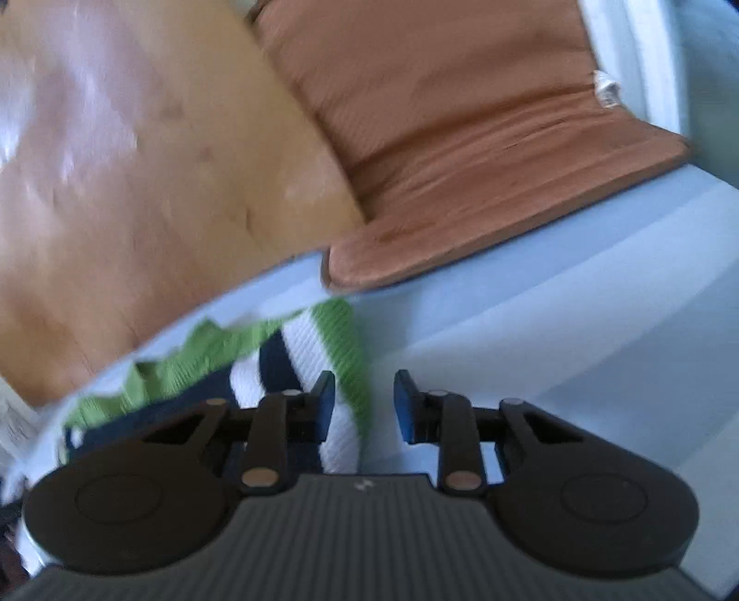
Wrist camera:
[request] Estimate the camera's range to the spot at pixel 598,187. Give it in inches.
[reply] 8.5 in
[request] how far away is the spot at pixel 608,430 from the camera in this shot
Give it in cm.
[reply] 11.8 cm
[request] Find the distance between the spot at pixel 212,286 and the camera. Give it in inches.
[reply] 15.1 in
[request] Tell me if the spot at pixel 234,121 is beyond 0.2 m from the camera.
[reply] yes
